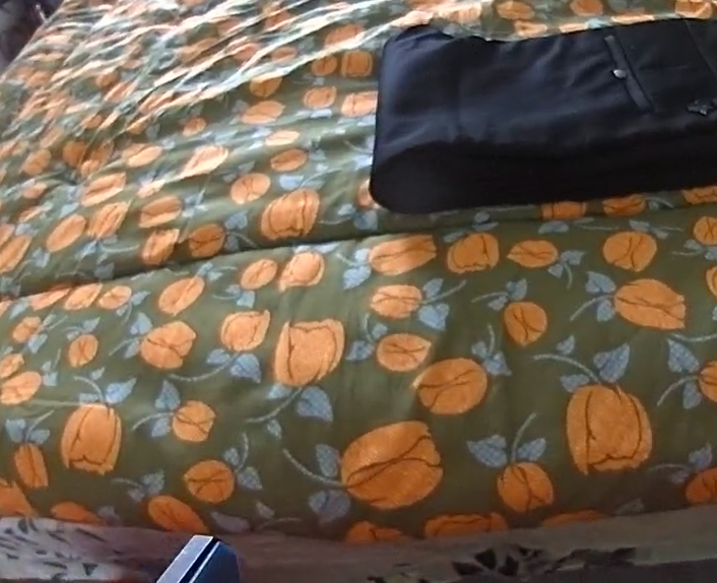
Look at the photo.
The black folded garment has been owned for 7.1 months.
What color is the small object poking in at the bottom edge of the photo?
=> Blue and silvery grey
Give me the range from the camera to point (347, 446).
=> Approximately 13.2in.
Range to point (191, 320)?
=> 16.6in, roughly.
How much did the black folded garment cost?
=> The photo doesn't show what the black garment cost, so I can't tell.
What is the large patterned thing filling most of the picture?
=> A bed with a floral cover
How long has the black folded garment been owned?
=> 7.1 months
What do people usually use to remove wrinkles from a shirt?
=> An iron
